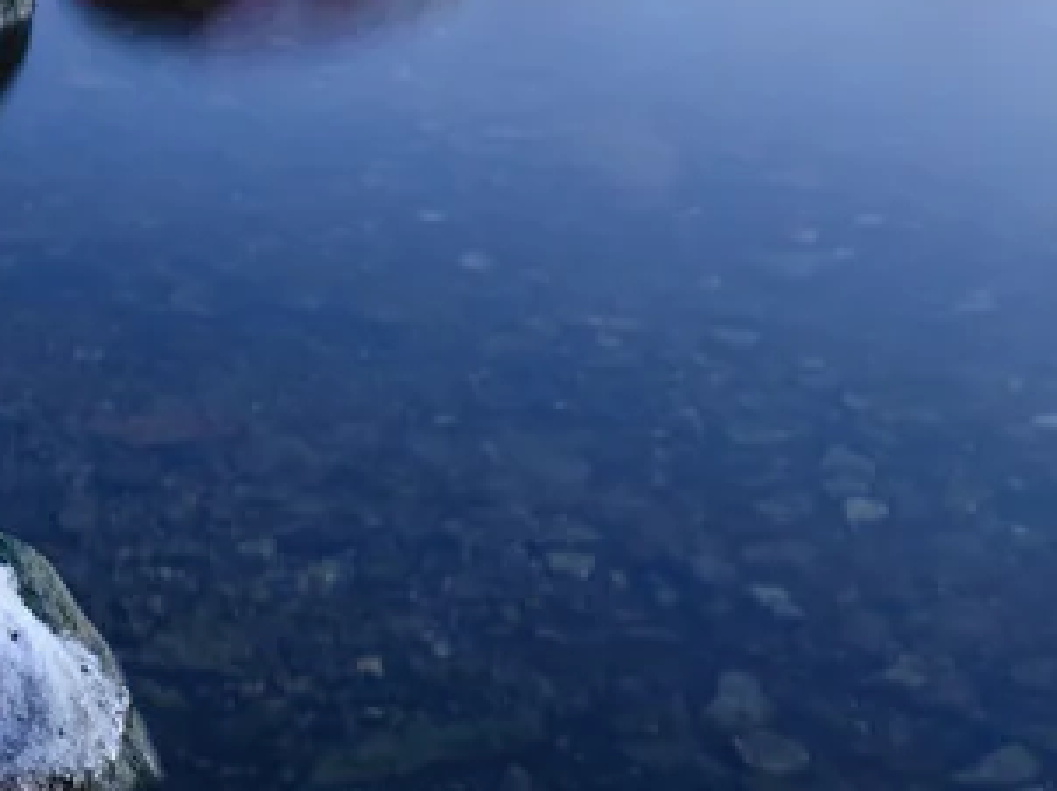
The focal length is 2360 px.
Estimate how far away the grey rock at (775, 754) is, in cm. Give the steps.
Edges: (731, 740), (808, 762)
Physical size ≈ 24.3 cm
Size in pixels = √((808 − 731)² + (762 − 740)²) = 80 px
Distance = focal length × physical size / size in pixels = 2360 × 24.3 / 80 = 716.9 cm
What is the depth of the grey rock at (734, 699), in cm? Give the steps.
Edges: (705, 709), (771, 709)
Physical size ≈ 20.7 cm
Size in pixels = 771 − 705 = 66 px
Distance = focal length × physical size / size in pixels = 2360 × 20.7 / 66 = 740.2 cm
